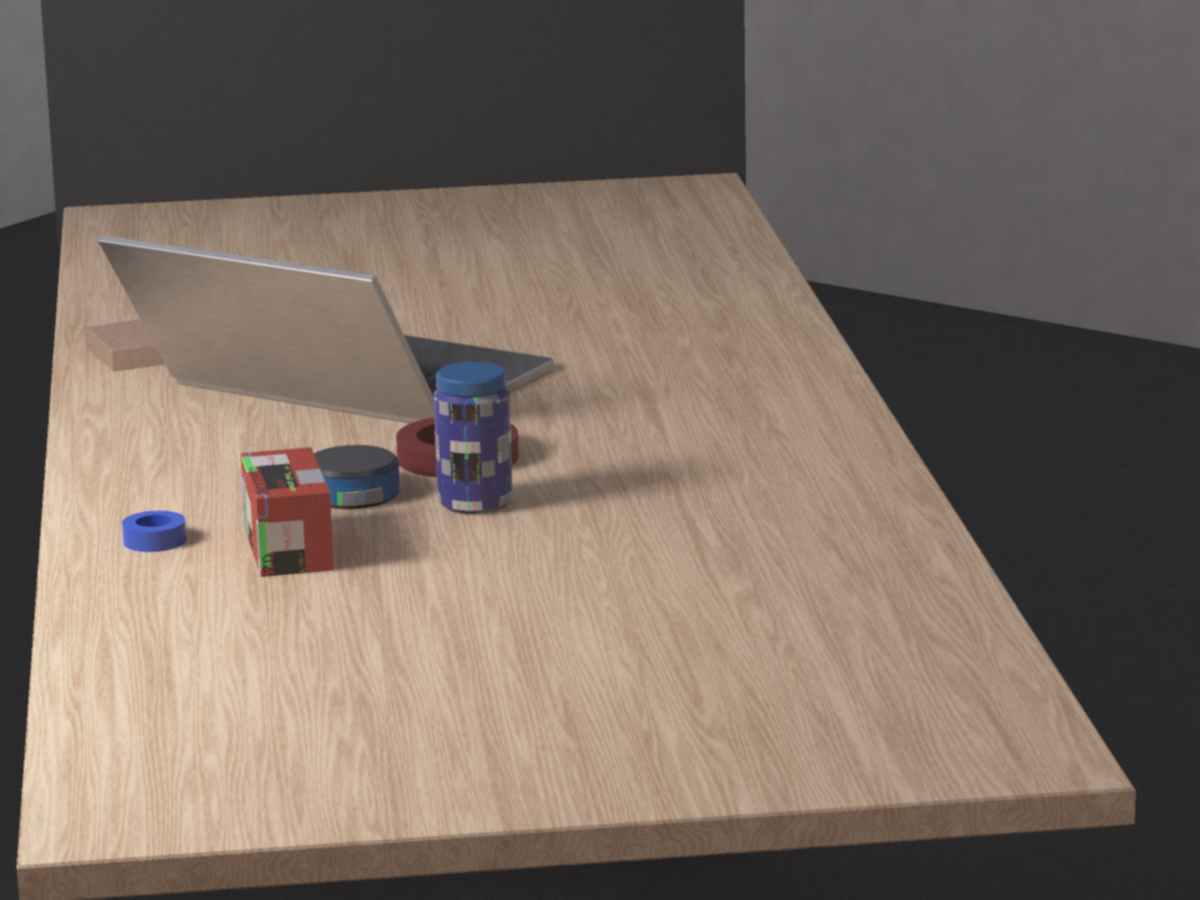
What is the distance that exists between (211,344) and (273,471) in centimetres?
42.8

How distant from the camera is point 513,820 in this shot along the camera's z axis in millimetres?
2607

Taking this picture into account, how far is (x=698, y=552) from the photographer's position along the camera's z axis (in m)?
3.125

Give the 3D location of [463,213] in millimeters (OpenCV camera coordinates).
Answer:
(-157, -273, 4220)

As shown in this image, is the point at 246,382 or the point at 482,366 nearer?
the point at 482,366

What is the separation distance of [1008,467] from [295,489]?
10.214ft

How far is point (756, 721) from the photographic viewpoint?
277.0 cm

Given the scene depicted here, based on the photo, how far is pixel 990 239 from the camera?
6877 millimetres

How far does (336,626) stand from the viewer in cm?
297.8

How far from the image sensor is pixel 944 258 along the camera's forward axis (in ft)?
22.800

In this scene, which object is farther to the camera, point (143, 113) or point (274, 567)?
point (143, 113)

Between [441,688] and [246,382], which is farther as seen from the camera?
[246,382]

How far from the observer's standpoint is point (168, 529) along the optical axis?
3.154 meters

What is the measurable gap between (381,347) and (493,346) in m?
0.327

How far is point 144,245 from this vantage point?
3.453 meters

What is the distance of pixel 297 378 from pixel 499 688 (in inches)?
29.31

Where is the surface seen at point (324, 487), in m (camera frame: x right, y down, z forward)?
(-0.233, 0.032, 3.090)
